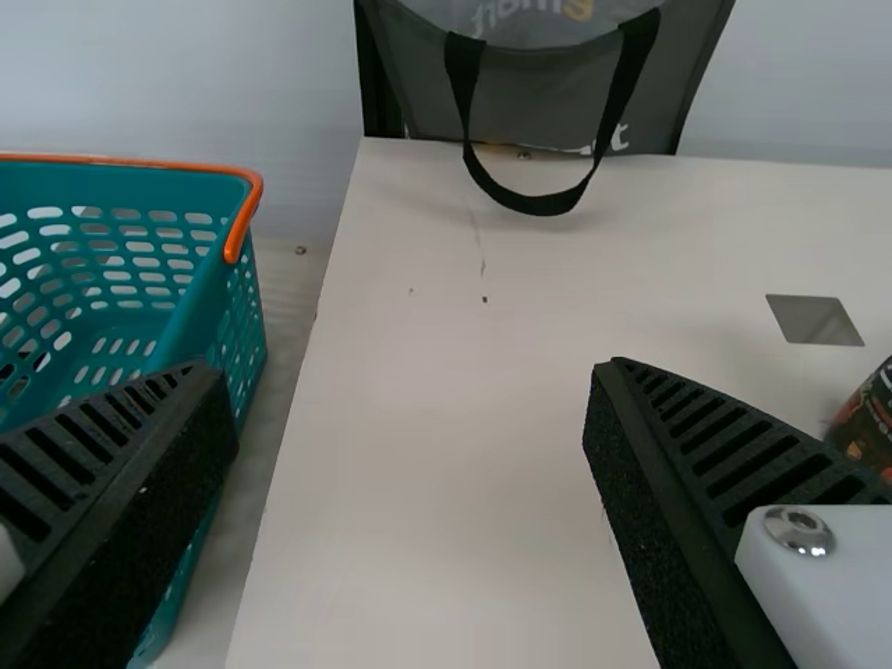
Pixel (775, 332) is 0 centimetres above the table.
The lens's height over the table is 31 centimetres.
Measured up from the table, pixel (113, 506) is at 23 centimetres.
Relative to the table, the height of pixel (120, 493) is 23 centimetres.
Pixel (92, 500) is 23 centimetres above the table.
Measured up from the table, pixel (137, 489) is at 23 centimetres.
